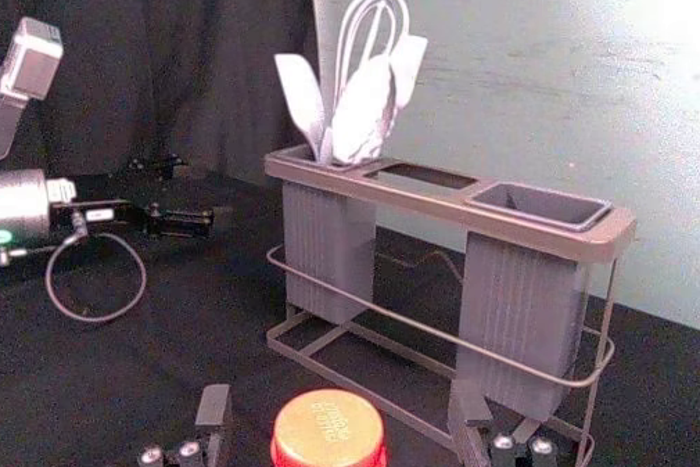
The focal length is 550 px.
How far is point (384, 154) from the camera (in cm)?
104.4
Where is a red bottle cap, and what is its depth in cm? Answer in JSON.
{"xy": [329, 455], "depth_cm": 13.6}
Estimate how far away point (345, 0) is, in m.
1.01
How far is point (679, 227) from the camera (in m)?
0.72
